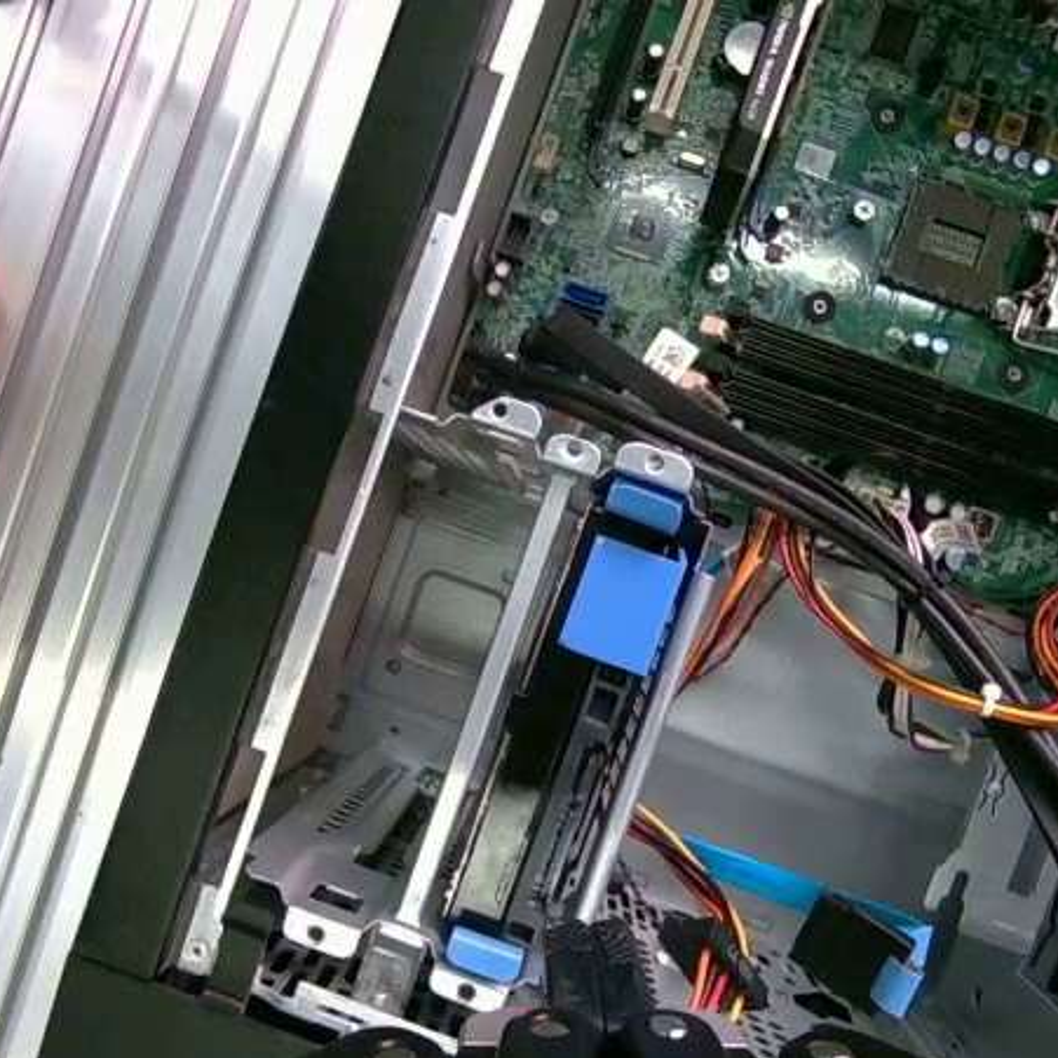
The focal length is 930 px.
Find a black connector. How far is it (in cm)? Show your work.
Pixel: (686, 937)
Opposite edges: (675, 912), (752, 1006)
Size in pixels = √((752 − 675)² + (1006 − 912)²) = 122 px
Physical size ≈ 2.6 cm
Depth = focal length × physical size ÷ size in pixels = 930 × 2.6 ÷ 122 = 19.8 cm
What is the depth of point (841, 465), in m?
0.32
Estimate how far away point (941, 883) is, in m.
0.30
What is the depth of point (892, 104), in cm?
33.8
